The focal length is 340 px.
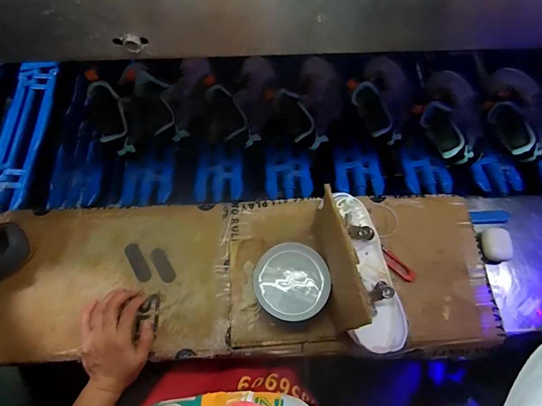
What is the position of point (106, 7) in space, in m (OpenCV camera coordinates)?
(-0.147, -0.175, 0.306)

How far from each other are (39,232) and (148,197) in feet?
0.625

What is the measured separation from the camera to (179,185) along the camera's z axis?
0.687m

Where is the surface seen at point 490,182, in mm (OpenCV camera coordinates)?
(456, -42, 711)

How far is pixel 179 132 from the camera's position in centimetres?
68.0

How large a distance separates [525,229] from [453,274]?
175 mm

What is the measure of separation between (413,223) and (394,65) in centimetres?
42.2

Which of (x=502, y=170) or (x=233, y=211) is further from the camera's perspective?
(x=502, y=170)

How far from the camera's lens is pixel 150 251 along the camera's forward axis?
577 millimetres

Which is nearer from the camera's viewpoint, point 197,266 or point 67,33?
point 67,33

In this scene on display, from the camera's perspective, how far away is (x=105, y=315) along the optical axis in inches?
19.96

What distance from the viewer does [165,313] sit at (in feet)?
1.763

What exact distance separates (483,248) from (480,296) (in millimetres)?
81

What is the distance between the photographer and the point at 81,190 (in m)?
0.677

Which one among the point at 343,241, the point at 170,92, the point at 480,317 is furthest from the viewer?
the point at 170,92

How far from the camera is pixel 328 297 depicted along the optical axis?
48.8 cm

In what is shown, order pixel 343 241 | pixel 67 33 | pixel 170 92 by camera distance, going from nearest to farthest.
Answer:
pixel 67 33 → pixel 343 241 → pixel 170 92

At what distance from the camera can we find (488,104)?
691 mm

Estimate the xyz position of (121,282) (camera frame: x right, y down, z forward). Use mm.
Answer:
(-245, 131, 562)

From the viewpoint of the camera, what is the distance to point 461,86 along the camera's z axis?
0.730 meters

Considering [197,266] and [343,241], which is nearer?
[343,241]

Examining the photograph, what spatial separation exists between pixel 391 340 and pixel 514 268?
0.273 m

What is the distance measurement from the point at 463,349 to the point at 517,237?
9.13 inches
